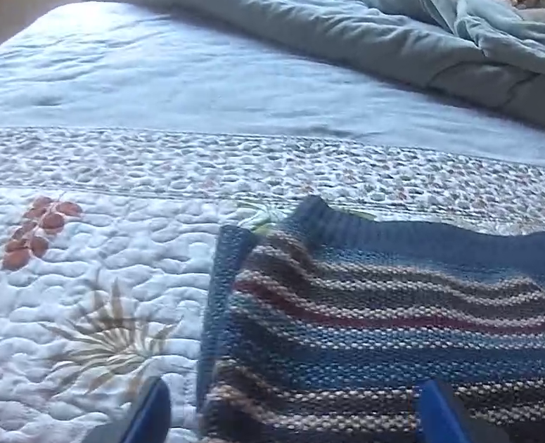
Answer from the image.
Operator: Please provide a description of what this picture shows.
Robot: A striped knitted item in blue, brown, cream and dark red lies on a bed with a white, leaf-patterned quilted cover, with rumpled grey-green bedding at the far side and two blue gripper tips at the bottom edge.
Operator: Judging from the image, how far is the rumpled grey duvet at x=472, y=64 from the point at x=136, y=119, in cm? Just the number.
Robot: 61.9
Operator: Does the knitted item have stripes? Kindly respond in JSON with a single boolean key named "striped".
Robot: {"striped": true}
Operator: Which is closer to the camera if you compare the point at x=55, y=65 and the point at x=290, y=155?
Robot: point at x=290, y=155
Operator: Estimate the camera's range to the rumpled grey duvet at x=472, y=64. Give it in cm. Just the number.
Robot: 73.7
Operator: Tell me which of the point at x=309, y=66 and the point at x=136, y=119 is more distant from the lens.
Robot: point at x=309, y=66
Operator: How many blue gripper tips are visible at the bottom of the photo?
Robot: Two gripper tips
